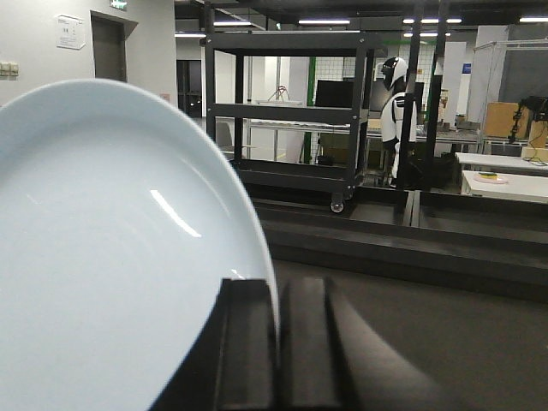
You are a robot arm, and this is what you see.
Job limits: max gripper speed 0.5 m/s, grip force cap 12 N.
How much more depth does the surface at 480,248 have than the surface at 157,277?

Approximately 37.2 in.

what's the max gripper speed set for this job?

It's set to 0.5 m/s.

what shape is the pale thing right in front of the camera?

It has a rounded, curved outline.

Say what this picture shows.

A wrist-camera view of a pale, rounded dish-like object by the dark gripper fingers, with a lab or workshop in the background.

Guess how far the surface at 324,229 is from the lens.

Approximately 48.0 in.

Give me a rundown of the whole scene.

A smooth, pale round object, probably a plate or bowl, fills the left side up close, with dark gripper fingers at its edge. Behind it is an indoor workspace with a black wheeled rack, white tables and a black-and-white humanoid figure. Strip lights run along the dark ceiling.

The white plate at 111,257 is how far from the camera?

Approximately 6.5 in.

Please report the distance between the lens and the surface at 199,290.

Approximately 6.2 in.

